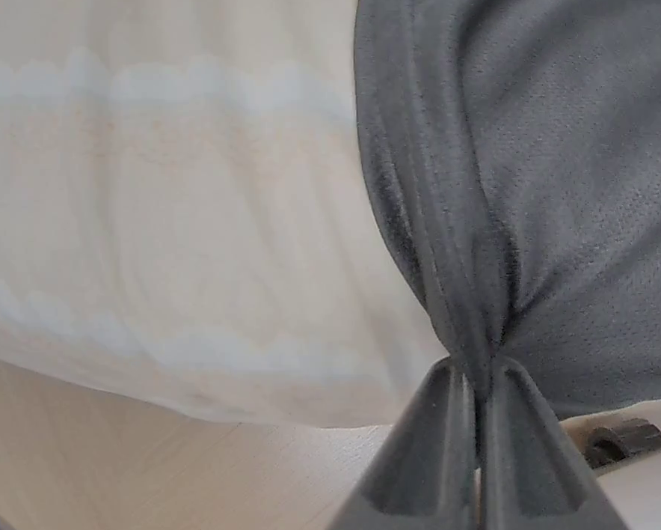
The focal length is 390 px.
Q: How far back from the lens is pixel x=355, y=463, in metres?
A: 0.481m, roughly.
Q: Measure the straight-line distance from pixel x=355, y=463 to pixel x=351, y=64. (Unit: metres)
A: Just about 0.478m.
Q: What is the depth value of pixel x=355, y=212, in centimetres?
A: That's 10.0cm.
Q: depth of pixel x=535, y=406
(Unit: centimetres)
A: About 6.6cm from the camera.
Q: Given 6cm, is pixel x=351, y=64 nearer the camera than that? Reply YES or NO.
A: NO
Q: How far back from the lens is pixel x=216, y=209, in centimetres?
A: Roughly 10.4cm.
